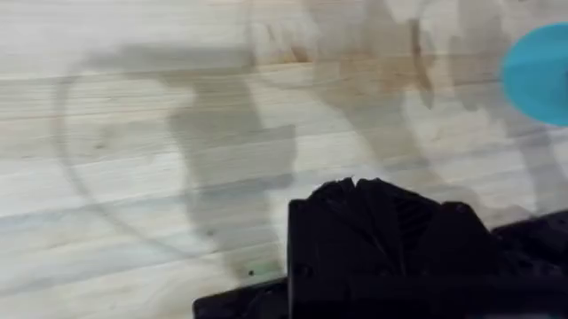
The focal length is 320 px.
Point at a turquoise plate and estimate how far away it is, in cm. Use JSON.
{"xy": [541, 72], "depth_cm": 34.6}
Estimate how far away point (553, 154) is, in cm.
56.0
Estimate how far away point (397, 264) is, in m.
0.13
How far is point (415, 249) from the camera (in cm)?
13.8
